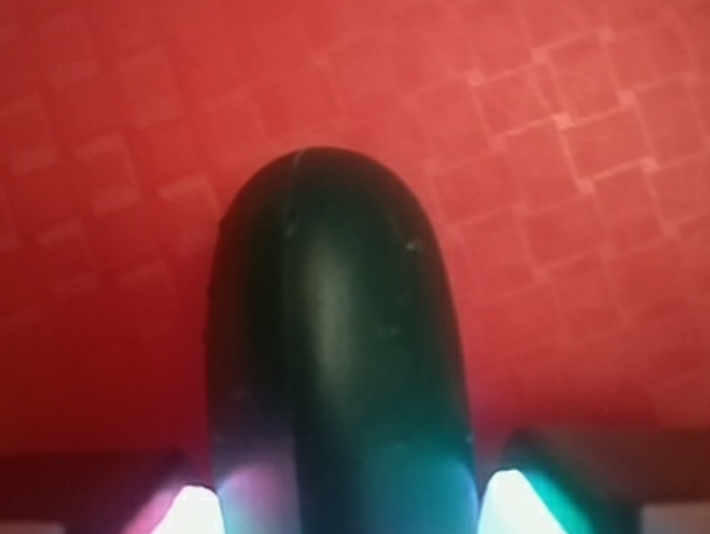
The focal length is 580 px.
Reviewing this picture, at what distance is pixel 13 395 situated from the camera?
9.0 centimetres

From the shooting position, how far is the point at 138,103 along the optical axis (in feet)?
0.293

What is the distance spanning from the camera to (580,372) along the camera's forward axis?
0.303 feet

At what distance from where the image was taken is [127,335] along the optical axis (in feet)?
0.297

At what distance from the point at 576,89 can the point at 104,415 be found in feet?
0.298

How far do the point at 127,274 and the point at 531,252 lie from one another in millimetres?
64

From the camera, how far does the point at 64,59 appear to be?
0.291 ft

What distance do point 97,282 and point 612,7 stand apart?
0.303 ft

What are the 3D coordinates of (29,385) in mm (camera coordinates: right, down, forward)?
(-53, 19, 90)

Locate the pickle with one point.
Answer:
(339, 349)

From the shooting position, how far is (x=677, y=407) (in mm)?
93

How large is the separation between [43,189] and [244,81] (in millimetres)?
36

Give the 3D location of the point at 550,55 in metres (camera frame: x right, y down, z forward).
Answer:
(0.031, -0.033, 0.091)

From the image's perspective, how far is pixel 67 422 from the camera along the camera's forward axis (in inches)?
3.55

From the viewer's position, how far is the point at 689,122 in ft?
0.302
